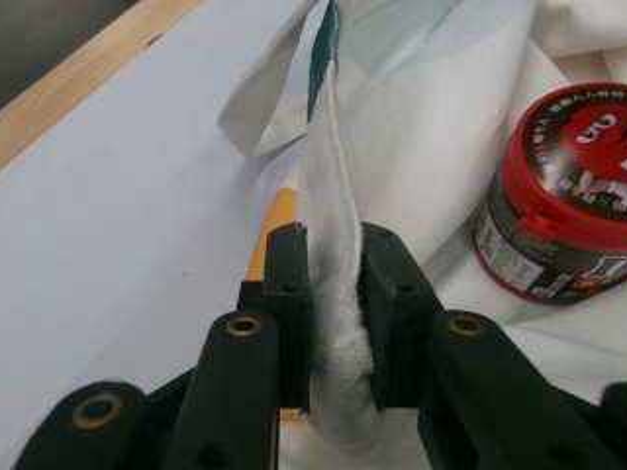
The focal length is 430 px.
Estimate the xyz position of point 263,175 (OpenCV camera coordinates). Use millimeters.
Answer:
(-31, -37, 259)

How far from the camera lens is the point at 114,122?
0.299 meters

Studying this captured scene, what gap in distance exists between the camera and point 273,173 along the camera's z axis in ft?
0.847

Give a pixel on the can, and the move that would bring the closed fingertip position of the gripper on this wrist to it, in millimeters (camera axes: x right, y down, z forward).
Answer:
[588,187], offset (89, -23, 32)

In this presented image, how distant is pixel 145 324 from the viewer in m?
0.221

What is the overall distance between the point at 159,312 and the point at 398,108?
157 mm

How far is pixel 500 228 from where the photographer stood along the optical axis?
0.589 feet

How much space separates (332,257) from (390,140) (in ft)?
0.307

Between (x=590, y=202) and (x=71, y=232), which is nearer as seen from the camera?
(x=590, y=202)

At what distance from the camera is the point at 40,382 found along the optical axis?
0.697 ft

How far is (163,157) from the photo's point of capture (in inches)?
10.90

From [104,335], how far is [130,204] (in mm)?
84

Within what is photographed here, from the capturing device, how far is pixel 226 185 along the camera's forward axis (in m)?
0.259

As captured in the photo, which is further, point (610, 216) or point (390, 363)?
point (610, 216)

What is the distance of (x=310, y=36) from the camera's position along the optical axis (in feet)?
1.025

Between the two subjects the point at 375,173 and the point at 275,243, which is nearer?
the point at 275,243

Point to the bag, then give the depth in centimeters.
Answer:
(418,128), 17.4 centimeters

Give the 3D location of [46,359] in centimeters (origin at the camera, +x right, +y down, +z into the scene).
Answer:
(-14.4, 6.7, 21.8)

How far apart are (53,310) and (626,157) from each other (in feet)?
0.900
